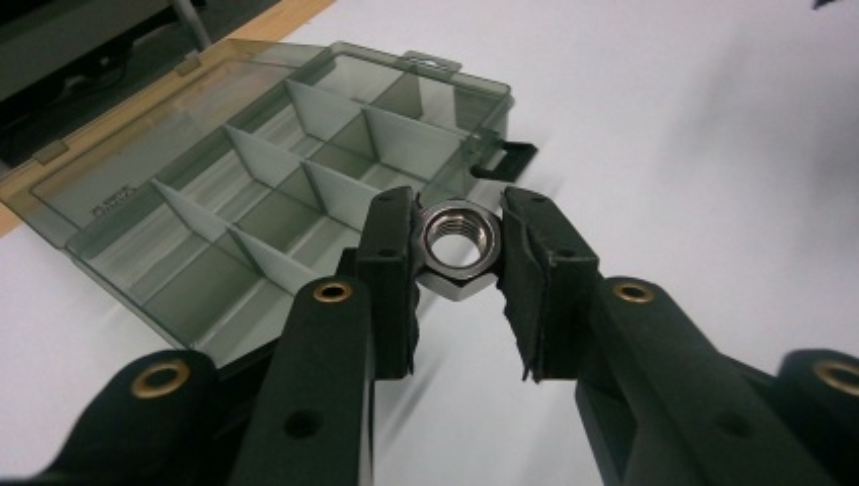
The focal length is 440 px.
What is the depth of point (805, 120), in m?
0.257
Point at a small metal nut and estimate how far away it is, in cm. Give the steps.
Pixel: (454, 217)
Edges: (458, 199), (458, 300)
Size in the image = 300 - 199 = 101 px
Real size ≈ 2.2 cm
Depth = focal length × real size / size in the image = 440 × 2.2 / 101 = 9.6 cm
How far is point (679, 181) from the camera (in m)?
0.238
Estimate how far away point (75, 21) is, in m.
1.337
